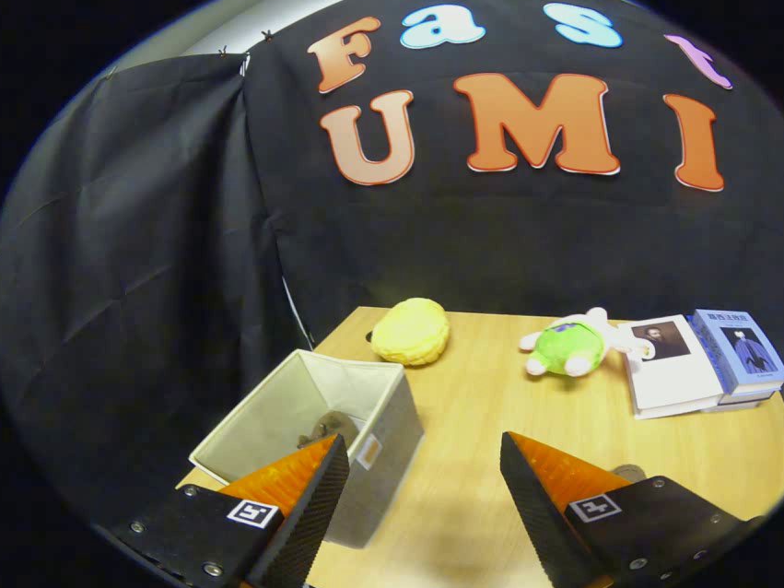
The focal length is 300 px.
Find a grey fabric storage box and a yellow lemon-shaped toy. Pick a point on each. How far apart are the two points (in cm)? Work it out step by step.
Grey fabric storage box: at (318, 383), depth ≈ 46.9 cm
Yellow lemon-shaped toy: at (408, 340), depth ≈ 56.9 cm
Offset in the image plane ≈ 16.5 cm
Depth offset = 56.9 - 46.9 = 10.0 cm
Total distance = √(offset in the image plane² + depth offset²) = √(16.5² + 10.0²) = 19.3 cm
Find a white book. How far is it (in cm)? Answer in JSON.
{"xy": [674, 379], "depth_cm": 35.9}
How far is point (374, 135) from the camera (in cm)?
66.1
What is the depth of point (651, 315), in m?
0.630
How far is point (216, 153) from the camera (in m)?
0.658
